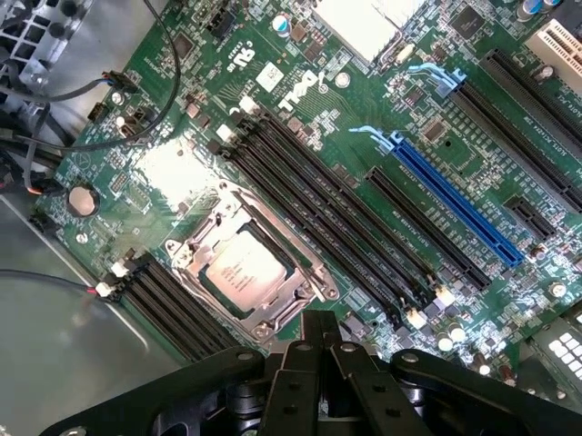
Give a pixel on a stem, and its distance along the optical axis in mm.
There isn't a stem in this view.
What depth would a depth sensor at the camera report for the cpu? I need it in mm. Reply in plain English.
Looks like 223 mm.
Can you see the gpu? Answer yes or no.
no
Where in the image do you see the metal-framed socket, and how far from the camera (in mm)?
x=315, y=283, 218 mm
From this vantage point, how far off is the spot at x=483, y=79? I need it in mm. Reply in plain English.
About 182 mm from the camera.
